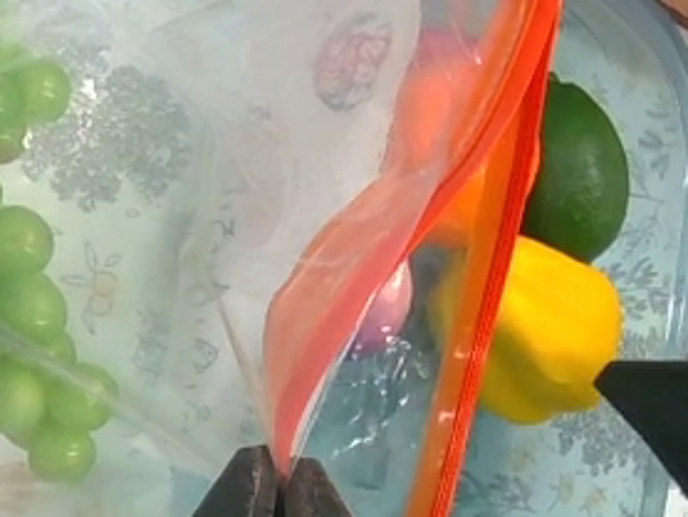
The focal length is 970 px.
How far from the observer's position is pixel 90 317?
34.8cm

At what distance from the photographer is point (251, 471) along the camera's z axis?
12.9 centimetres

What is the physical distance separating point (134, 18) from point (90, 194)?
0.068m

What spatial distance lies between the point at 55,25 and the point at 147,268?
9.1 centimetres

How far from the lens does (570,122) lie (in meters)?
0.447

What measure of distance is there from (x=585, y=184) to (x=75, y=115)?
0.224 meters

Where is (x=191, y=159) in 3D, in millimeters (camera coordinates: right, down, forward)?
(-59, -37, 376)

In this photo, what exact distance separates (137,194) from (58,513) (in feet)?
0.395

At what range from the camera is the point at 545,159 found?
442 mm

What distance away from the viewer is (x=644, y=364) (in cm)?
34.9

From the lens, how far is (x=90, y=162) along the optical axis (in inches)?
13.77

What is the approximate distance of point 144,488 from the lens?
36.0 centimetres

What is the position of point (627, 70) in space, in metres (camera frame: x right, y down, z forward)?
(0.131, -0.086, 0.470)

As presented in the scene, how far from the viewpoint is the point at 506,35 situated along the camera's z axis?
0.204 metres

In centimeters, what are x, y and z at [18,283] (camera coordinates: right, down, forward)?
(-8.1, 0.6, 23.9)

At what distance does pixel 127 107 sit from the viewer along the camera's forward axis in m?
0.360
